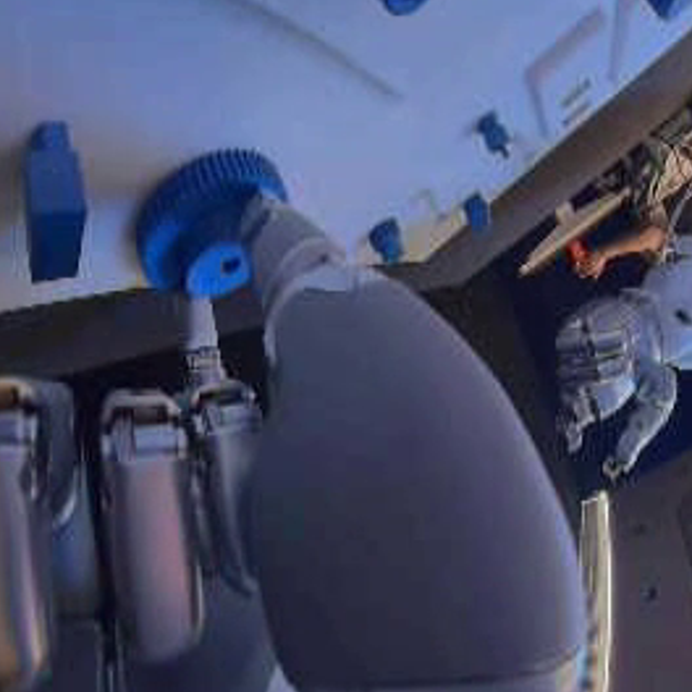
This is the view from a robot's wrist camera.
Prompt: From the camera, how far is the spot at pixel (205, 30)?
Response: The image puts the spot at pixel (205, 30) at a depth of 2.6in.

Prompt: Which of the two, the spot at pixel (522, 161) or the spot at pixel (145, 247), is further from the camera?
Response: Comparing the spot at pixel (145, 247) and the spot at pixel (522, 161), the more distant object is the spot at pixel (522, 161).

Prompt: Based on this photo, what's the distance between the spot at pixel (305, 56) and the spot at pixel (522, 161)?
Response: The real-world distance between the spot at pixel (305, 56) and the spot at pixel (522, 161) is approximately 10.1in.

Prompt: Out of the spot at pixel (486, 6) and the spot at pixel (313, 166), which one is the farther away?
Response: Ranking the spot at pixel (486, 6) and the spot at pixel (313, 166) by depth, the farther comes out as the spot at pixel (313, 166).

Prompt: At what distance from the camera does the spot at pixel (95, 297) appear?
Response: Measured from the camera, the spot at pixel (95, 297) is 5.1in away.

Prompt: Give the depth of the spot at pixel (305, 56) relative to the camera.
Response: Measured from the camera, the spot at pixel (305, 56) is 3.6in away.

